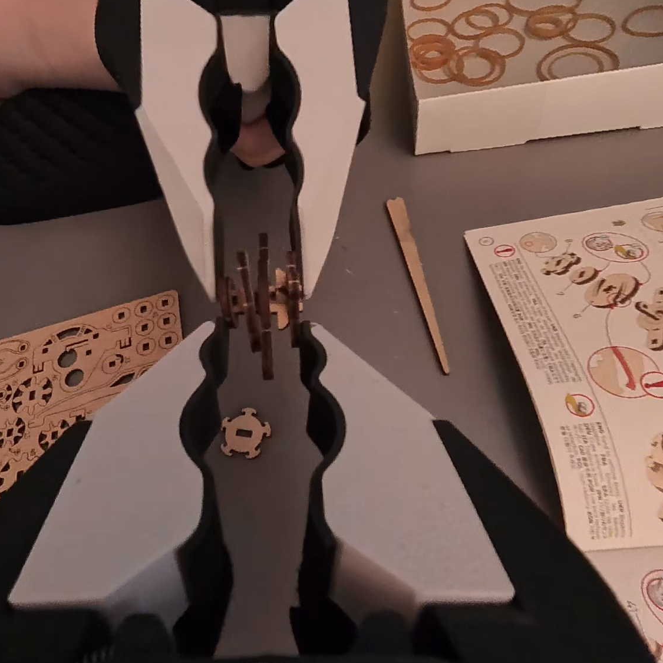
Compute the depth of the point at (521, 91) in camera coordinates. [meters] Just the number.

0.251

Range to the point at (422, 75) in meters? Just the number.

0.315

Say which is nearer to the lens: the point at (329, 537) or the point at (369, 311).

point at (329, 537)

